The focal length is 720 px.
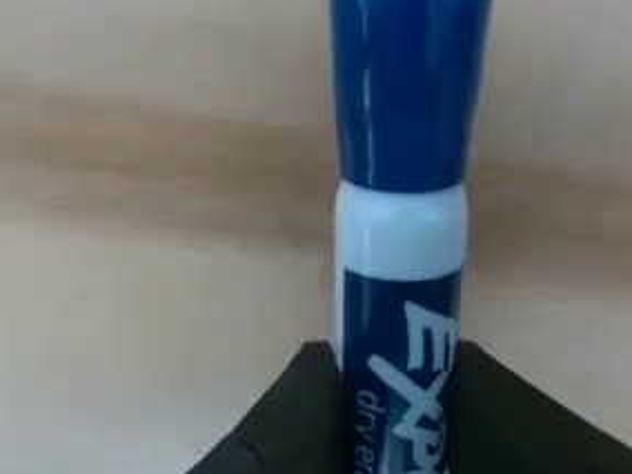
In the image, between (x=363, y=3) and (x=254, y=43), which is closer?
(x=363, y=3)

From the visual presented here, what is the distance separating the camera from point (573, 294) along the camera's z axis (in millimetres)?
110

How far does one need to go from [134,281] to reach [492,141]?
5.8 cm

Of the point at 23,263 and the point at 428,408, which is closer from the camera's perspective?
the point at 428,408

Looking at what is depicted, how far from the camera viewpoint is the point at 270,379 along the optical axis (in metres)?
0.12

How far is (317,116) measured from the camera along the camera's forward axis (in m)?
0.10

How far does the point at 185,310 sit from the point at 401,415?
0.140 ft

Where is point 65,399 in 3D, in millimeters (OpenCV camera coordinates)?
(-42, 27, 121)

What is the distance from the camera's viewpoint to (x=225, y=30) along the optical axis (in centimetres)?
9.9

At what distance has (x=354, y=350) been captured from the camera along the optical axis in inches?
3.38

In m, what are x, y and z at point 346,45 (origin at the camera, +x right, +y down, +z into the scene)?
(0.003, -0.021, 0.079)

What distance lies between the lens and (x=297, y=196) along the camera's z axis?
0.351 ft

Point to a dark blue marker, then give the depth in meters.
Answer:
(399,172), 0.080 meters

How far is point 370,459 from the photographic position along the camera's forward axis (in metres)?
0.09

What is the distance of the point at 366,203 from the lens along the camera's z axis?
0.08 metres

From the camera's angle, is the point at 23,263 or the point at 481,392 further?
the point at 23,263

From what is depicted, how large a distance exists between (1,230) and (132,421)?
0.04 m

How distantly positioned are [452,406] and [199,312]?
44mm
